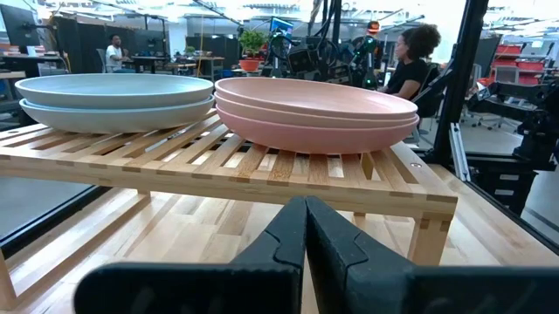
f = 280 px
What's the z-distance of pixel 85,195 from the camera? Round it. The camera is 19 in from pixel 85,195.
Compute the depth of pixel 121,218 in camera coordinates. Round it. 17 in.
In terms of depth, which comes first from the camera: pixel 22,71 or pixel 240,119? That's pixel 240,119.
